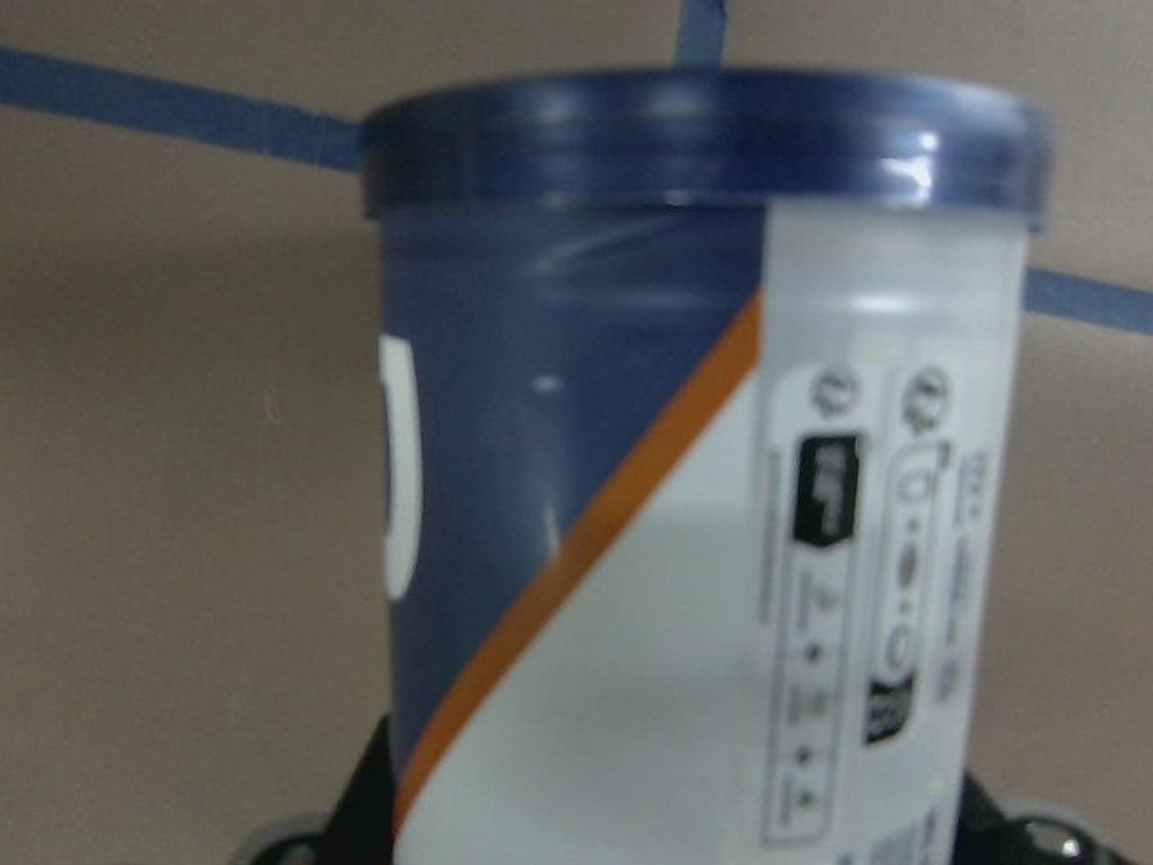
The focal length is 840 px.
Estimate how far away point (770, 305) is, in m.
0.074
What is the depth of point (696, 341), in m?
0.075
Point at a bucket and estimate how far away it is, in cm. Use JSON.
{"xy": [703, 310], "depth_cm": 7.4}
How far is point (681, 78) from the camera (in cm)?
7.6
